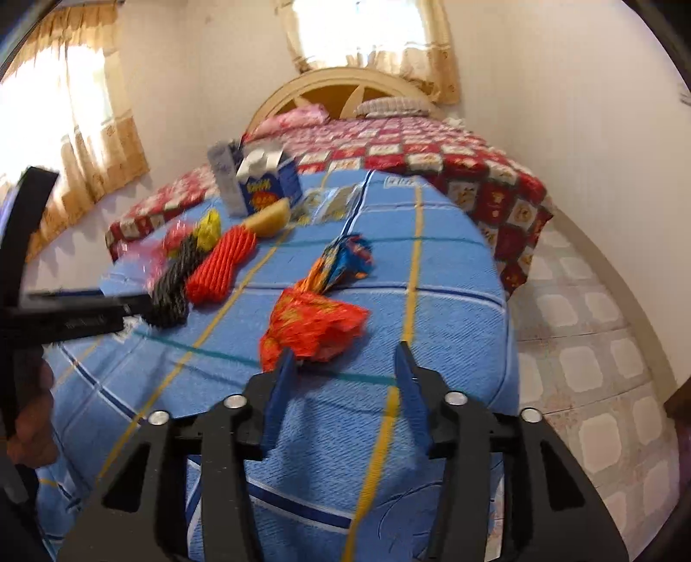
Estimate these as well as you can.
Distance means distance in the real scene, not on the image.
how far the spot at pixel (357, 445) from the spot at pixel (414, 407) Answer: ~45 mm
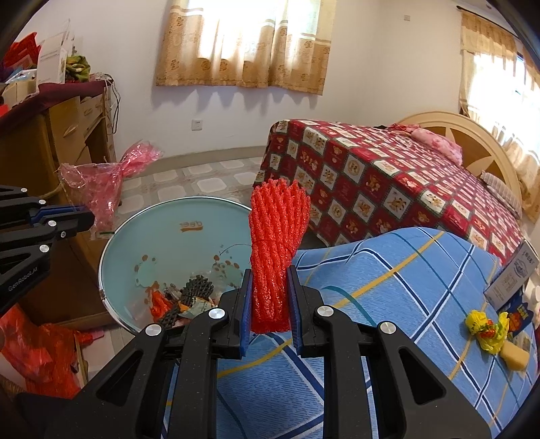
how far the spot at pixel (224, 178) from the spot at pixel (237, 70) Answer: ~863 mm
